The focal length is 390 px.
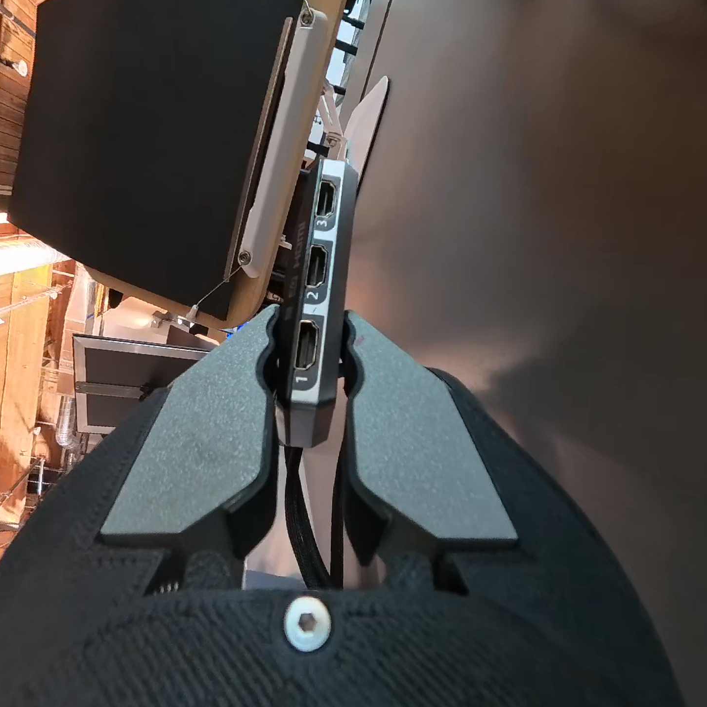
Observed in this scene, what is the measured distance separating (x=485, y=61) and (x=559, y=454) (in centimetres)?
20.3

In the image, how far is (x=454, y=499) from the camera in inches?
2.84

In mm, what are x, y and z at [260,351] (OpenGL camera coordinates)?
(-26, 1, -104)

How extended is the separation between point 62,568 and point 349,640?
1.72 inches

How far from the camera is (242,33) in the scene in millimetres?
321

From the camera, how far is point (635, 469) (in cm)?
9.8

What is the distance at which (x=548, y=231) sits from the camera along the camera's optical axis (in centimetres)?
14.1

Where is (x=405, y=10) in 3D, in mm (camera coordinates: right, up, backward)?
(48, 339, -392)

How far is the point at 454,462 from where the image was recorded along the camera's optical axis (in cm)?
7.9

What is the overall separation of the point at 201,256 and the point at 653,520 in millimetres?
360

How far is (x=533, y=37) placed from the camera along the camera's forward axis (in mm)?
176

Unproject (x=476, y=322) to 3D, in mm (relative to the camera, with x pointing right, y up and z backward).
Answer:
(48, 13, -166)

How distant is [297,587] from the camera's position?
23.6cm

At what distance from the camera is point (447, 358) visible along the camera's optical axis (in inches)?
7.07

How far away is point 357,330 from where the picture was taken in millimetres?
116

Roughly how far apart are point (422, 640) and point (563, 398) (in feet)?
0.292

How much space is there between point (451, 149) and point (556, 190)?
0.101 meters
